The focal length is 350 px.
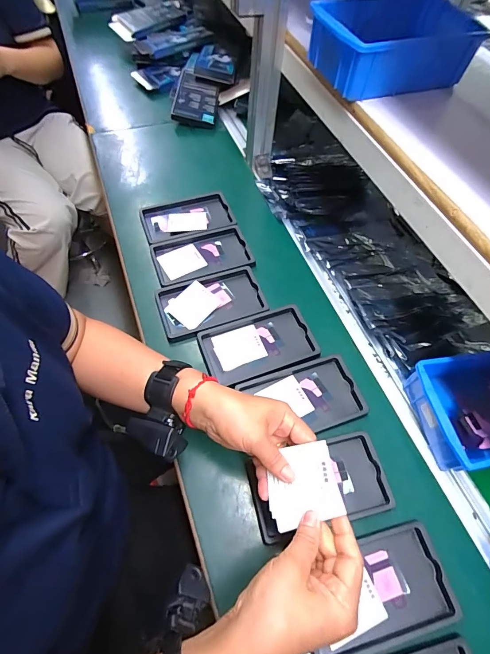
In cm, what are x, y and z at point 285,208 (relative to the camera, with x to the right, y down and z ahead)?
(7.6, -22.3, 65.7)

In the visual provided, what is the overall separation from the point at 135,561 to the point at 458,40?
2.560ft

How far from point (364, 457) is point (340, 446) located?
0.108 feet

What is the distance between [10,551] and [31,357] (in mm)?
136

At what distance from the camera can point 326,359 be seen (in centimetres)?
49.5

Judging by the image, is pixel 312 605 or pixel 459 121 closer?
pixel 312 605

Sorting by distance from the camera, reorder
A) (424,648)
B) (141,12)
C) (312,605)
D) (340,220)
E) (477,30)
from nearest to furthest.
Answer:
(312,605), (424,648), (477,30), (340,220), (141,12)

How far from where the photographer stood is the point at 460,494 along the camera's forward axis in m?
0.430

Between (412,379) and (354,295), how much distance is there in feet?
0.508

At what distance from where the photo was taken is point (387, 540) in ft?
1.294

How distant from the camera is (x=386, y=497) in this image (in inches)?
16.12

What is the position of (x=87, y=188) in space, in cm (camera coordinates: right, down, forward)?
(-48.0, -42.1, 106.0)

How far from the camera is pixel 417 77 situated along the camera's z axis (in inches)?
17.48

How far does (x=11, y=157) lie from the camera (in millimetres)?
978

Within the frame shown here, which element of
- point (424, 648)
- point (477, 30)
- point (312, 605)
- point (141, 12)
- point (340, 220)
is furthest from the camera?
point (141, 12)

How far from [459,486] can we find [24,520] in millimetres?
466

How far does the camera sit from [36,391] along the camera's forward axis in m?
0.281

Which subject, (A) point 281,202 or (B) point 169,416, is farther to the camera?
(A) point 281,202

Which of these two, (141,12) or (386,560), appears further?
(141,12)

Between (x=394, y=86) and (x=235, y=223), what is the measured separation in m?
0.301

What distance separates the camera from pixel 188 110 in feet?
2.519

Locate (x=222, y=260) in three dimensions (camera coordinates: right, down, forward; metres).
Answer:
(-0.039, -0.114, 0.597)

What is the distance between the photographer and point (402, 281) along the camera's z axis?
1.833 feet
